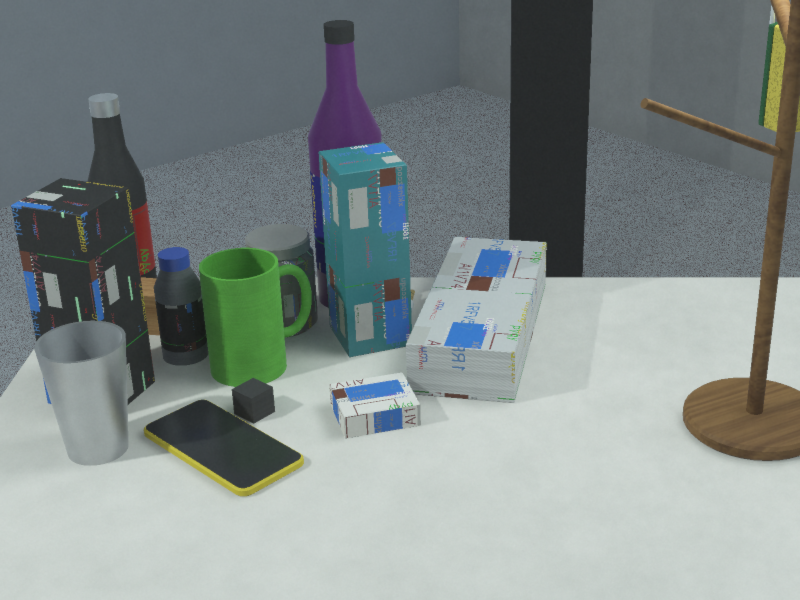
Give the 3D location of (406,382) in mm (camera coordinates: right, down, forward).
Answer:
(6, 76, 1134)

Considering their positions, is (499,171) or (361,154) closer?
(361,154)

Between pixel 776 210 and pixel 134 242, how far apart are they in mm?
564

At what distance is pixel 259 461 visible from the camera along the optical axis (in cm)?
105.3

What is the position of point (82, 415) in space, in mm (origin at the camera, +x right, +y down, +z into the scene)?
(-268, 98, 1040)

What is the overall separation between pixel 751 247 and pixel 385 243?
2.566 meters

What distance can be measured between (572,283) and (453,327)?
25.0cm

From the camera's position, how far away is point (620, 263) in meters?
3.468

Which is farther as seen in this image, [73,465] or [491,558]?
[73,465]

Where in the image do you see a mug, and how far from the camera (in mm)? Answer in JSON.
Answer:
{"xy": [248, 314], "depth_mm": 1149}

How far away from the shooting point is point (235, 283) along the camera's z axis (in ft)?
3.716

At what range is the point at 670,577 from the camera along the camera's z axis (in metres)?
0.912

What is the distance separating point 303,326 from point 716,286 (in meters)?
0.454

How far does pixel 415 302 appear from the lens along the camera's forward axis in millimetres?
1333

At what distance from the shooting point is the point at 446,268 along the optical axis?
4.199ft

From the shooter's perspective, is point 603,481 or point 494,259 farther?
point 494,259

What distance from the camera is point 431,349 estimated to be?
3.718 ft

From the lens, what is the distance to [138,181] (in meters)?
1.290
